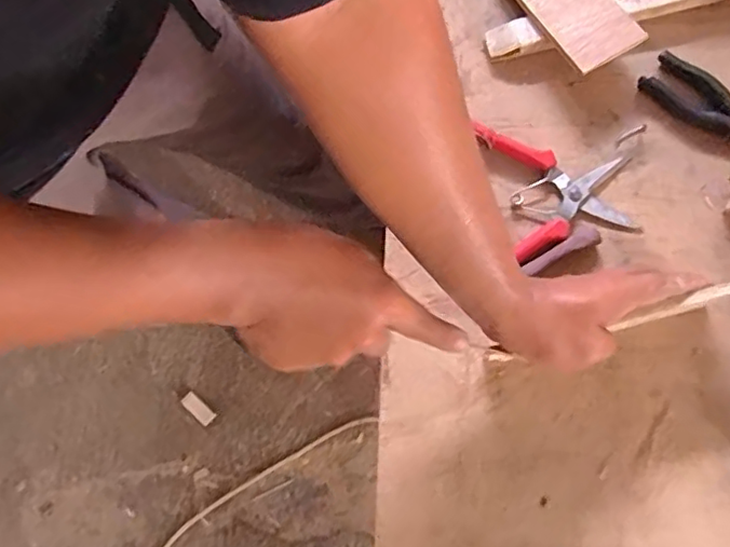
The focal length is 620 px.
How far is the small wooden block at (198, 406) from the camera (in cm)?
125.6
